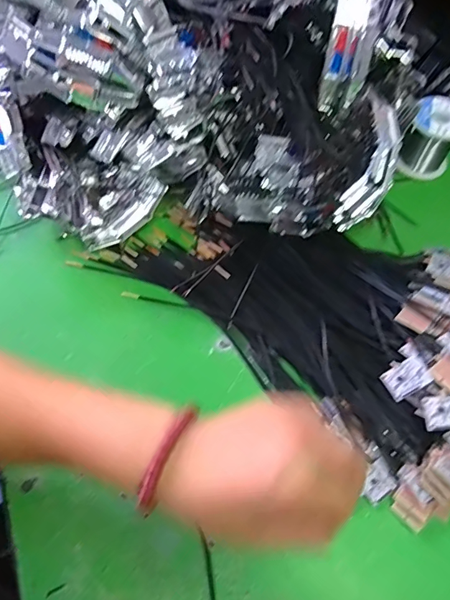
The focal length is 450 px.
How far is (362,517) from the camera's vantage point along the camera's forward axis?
13.57 inches

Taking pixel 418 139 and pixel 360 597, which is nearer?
pixel 360 597

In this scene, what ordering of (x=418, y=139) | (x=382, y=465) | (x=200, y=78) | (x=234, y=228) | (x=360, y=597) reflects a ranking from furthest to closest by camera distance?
(x=418, y=139) → (x=234, y=228) → (x=200, y=78) → (x=382, y=465) → (x=360, y=597)

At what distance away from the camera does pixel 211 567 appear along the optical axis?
1.056ft

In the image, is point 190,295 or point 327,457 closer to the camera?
point 327,457

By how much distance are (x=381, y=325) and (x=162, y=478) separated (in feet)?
0.813

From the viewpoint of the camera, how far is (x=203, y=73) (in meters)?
0.404

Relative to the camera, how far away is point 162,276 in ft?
1.470

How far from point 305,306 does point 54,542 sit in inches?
11.24

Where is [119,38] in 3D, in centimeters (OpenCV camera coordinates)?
(-9.0, -22.4, 39.4)

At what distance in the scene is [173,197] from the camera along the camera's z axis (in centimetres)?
49.4

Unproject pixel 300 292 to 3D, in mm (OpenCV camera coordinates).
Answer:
(71, -6, 424)

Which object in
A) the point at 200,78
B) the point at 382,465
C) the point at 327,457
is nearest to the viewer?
the point at 327,457

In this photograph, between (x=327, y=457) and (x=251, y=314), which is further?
(x=251, y=314)

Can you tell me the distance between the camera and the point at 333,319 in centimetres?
40.7

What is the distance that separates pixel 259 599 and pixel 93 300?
0.945 ft

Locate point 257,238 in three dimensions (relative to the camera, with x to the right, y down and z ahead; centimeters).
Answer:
(3.3, -6.0, 44.7)

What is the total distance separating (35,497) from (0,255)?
0.244 meters

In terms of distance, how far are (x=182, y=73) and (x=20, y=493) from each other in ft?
1.243

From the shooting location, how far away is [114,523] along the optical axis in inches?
13.16

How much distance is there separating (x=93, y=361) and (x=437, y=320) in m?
0.302

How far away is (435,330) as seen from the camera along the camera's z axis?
0.375 metres

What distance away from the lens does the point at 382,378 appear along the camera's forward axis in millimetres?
379
